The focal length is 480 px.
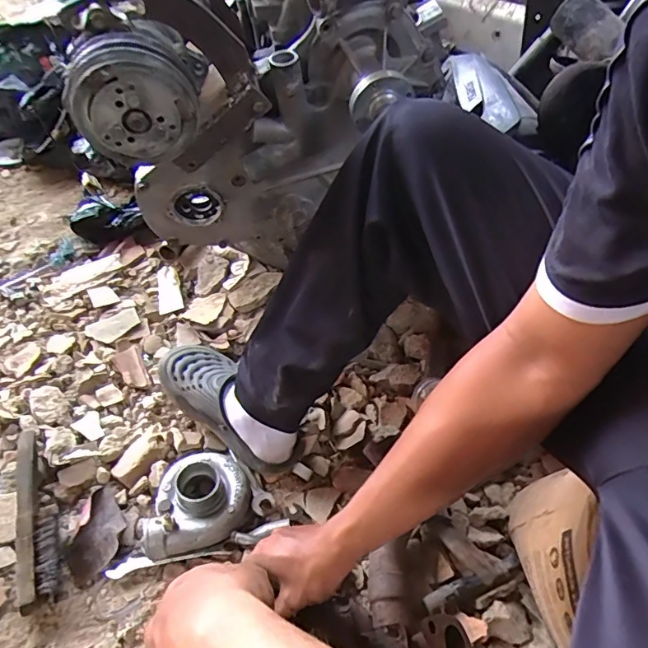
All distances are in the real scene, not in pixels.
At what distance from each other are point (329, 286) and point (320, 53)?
274 millimetres

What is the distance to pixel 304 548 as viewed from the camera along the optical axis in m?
0.468

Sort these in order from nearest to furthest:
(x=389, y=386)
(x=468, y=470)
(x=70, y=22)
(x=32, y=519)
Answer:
1. (x=468, y=470)
2. (x=70, y=22)
3. (x=32, y=519)
4. (x=389, y=386)

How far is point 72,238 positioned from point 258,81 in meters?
0.645

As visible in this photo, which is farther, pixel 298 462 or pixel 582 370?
pixel 298 462

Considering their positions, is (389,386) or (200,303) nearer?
(389,386)

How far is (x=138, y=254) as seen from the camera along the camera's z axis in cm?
103.5

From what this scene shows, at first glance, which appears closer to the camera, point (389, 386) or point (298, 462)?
point (298, 462)

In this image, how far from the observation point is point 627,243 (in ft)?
0.915

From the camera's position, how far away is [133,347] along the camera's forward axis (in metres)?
0.850

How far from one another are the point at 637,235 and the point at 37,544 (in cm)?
69.6

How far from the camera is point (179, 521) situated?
62.4cm

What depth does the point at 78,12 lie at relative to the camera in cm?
45.3

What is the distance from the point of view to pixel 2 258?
98.0 cm

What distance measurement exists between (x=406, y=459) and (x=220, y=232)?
0.488 metres

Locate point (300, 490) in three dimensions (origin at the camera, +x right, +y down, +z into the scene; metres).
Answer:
(-0.034, 0.245, 0.711)

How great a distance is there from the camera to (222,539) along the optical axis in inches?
24.90

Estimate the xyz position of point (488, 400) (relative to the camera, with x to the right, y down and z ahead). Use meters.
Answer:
(0.135, 0.063, 0.395)

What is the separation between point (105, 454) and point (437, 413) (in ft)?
1.692

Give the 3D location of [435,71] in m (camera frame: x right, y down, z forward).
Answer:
(0.141, -0.321, 0.614)

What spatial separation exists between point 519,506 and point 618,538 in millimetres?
321

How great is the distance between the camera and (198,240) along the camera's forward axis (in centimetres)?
78.0

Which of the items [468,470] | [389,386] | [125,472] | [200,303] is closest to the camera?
[468,470]
